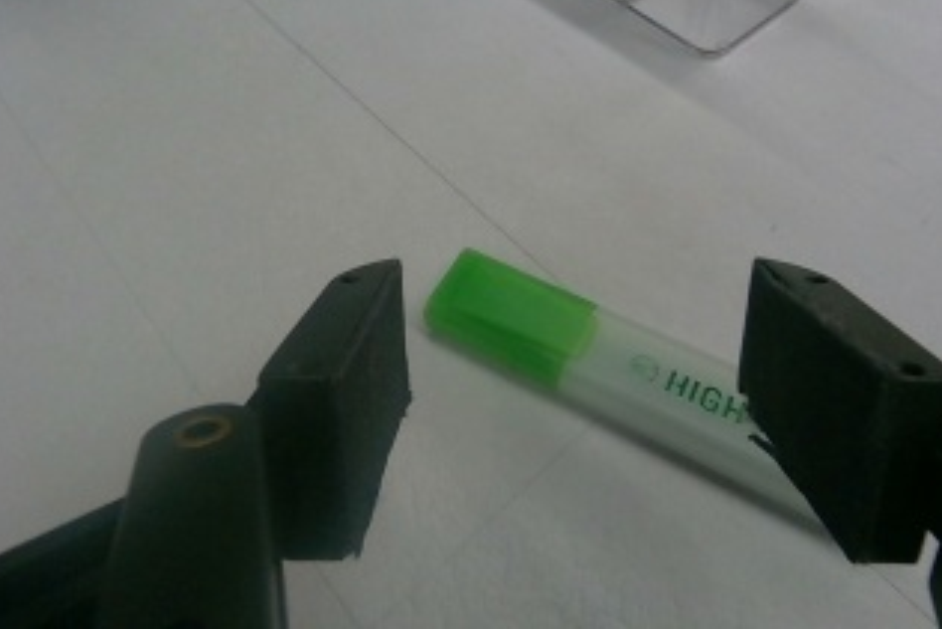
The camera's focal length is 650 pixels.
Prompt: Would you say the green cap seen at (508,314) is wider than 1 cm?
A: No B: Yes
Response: B

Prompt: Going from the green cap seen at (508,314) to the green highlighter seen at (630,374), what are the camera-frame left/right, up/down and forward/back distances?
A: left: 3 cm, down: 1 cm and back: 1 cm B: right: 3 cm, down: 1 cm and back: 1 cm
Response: B

